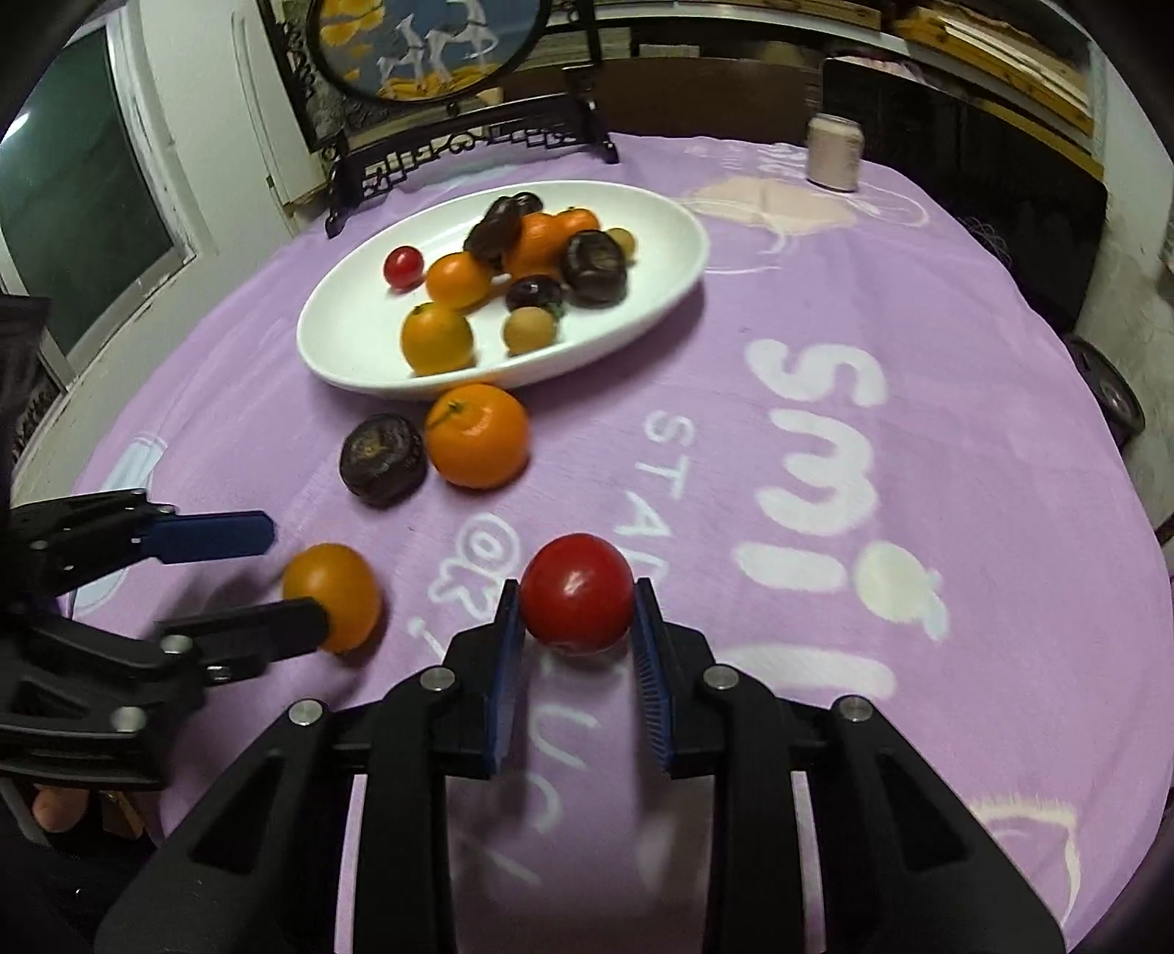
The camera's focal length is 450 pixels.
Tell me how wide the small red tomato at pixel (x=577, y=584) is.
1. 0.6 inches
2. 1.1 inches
2.
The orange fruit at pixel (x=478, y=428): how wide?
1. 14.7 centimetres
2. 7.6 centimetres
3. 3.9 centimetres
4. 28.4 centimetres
3.
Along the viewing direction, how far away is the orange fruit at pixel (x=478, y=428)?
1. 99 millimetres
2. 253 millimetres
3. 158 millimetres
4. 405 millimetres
3.
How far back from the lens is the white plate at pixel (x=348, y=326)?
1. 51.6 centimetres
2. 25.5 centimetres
2.
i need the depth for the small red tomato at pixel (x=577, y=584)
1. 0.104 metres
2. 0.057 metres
1.
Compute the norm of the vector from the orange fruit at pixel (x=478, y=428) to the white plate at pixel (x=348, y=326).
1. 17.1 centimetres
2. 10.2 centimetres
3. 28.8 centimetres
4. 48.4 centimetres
1.
